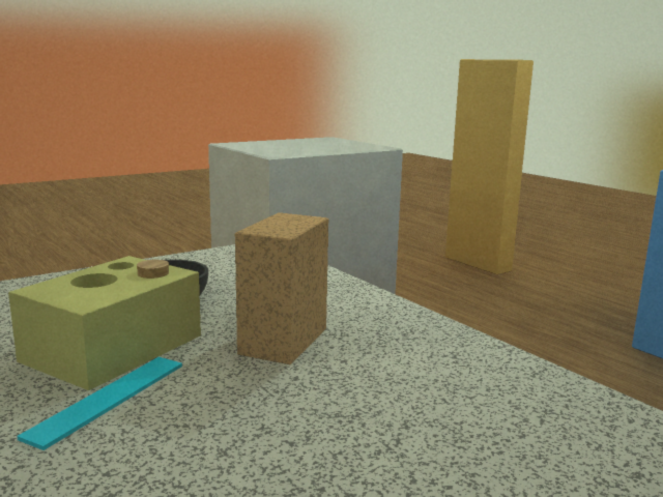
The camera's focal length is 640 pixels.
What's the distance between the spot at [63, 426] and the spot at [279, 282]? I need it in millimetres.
172
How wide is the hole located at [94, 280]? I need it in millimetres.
35
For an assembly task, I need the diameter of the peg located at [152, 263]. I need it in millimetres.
25
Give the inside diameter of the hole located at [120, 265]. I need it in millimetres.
21
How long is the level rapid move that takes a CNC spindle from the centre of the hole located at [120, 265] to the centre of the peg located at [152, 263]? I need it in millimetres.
37
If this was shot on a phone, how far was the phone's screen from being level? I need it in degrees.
74
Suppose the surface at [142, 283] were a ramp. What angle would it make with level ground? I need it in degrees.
1
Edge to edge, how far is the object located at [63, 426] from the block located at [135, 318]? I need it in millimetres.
5
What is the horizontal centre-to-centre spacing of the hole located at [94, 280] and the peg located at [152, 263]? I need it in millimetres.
45
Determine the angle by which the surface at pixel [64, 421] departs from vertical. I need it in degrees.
90
